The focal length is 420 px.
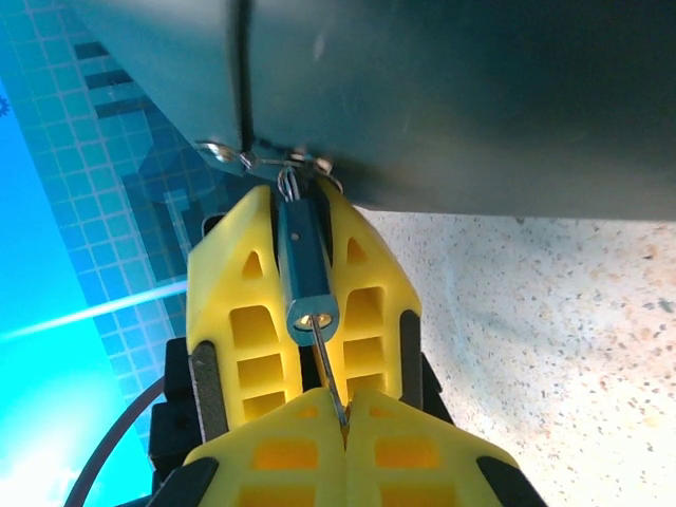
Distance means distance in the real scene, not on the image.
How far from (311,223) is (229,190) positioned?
2.048ft

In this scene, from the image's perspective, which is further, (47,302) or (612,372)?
(47,302)

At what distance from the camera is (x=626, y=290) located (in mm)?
143

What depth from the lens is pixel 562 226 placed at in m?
0.17

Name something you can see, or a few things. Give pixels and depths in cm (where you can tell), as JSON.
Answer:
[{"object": "padlock", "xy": [303, 264], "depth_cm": 8.0}, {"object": "key", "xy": [325, 357]}]

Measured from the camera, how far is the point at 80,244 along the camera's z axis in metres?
0.64

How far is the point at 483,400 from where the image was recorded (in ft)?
0.93

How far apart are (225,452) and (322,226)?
0.161 feet

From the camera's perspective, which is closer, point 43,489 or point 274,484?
point 274,484

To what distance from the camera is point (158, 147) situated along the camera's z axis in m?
0.64

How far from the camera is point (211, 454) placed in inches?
2.55

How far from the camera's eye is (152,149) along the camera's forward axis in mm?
642

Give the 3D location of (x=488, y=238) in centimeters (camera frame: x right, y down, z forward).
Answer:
(8.0, -1.1, 22.2)

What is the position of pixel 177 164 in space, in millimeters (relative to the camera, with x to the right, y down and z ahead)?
(-256, -148, 653)

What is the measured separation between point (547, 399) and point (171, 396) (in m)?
0.18

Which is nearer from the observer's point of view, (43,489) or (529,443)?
(529,443)

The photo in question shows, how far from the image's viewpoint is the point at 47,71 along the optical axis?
1.955 feet

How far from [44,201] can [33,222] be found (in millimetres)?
37
